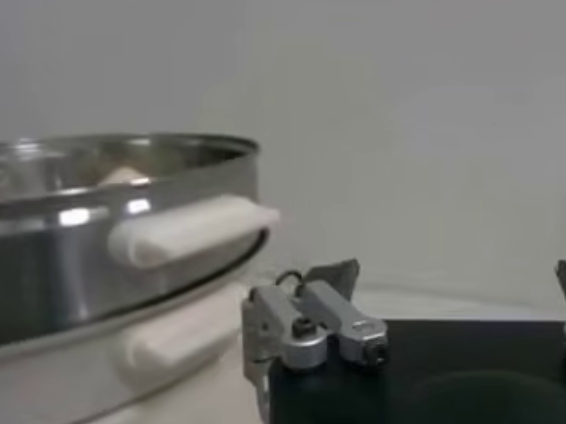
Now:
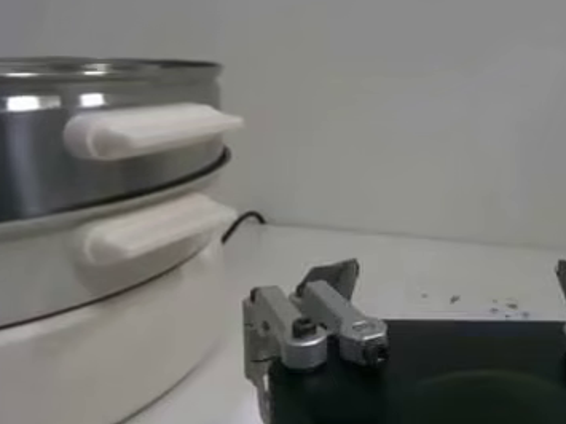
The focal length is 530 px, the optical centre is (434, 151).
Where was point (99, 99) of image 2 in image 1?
[144, 205]
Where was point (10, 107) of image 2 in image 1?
[61, 222]
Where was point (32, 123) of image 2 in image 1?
[80, 235]
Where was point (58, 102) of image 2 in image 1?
[106, 213]
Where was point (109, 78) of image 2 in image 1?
[153, 184]
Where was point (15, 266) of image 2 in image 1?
[61, 374]
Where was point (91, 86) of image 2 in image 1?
[137, 193]
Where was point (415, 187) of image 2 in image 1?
[452, 249]
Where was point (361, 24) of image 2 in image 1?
[396, 88]
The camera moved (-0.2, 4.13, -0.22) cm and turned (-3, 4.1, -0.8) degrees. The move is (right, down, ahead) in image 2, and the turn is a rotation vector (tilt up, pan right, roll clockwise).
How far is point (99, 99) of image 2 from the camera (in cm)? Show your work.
Same point in image 1: (144, 205)
Lens distortion: small
With the camera's turn undone = (144, 205) rotated by (3, -4.1, 0.8) degrees = (93, 174)
Disparity in y = 174 - 99 = 75 px
Pixels from centre = 174 - 151 = 23 px
Depth = (focal length × move down - pixels from centre × move ahead) / disparity = (530 × 4.13 - 23 × (-0.22)) / 75 = (2188.9 - (-5.06)) / 75 = 2193.96 / 75 = 29.3 cm
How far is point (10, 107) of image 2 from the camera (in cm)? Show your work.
Same point in image 1: (61, 222)
Lens distortion: too large to triangulate
Depth ≈ 25.7 cm
